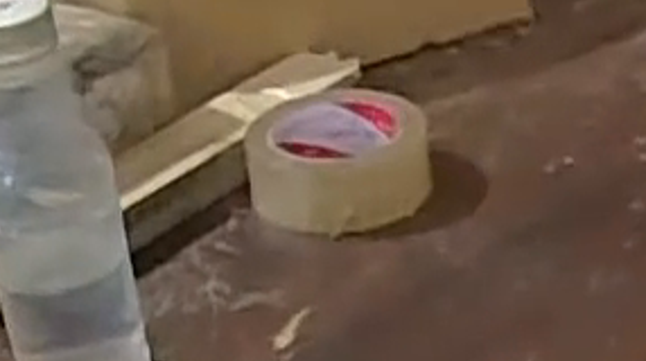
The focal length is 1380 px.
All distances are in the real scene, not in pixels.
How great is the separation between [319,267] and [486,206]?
10.8 cm

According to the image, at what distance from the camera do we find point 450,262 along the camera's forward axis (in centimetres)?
75.3

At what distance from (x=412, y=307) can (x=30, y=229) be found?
21.2cm

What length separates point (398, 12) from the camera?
99.1 cm

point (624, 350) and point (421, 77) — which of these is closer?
point (624, 350)

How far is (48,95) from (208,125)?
0.779ft

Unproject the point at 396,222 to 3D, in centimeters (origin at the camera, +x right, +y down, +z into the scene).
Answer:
(4.2, 2.4, 78.9)

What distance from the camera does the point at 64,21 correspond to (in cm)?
86.0

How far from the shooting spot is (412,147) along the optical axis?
806 millimetres

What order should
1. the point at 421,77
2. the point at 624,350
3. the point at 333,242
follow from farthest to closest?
the point at 421,77 → the point at 333,242 → the point at 624,350

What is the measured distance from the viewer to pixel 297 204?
0.795 metres

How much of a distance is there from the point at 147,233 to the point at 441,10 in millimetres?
340

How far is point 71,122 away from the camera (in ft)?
2.075

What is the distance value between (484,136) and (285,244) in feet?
0.531

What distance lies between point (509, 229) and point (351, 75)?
0.587 feet

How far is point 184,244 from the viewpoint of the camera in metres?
0.796

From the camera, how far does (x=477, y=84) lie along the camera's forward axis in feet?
3.063

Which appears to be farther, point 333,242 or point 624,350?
point 333,242

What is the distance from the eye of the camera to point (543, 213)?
79.3cm

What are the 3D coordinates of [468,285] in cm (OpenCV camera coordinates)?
(7.7, 5.6, 73.5)

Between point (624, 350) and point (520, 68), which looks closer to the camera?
point (624, 350)

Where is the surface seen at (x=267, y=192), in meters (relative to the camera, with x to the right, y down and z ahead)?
(-0.033, 0.007, 0.811)

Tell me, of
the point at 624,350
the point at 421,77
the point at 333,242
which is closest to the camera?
the point at 624,350
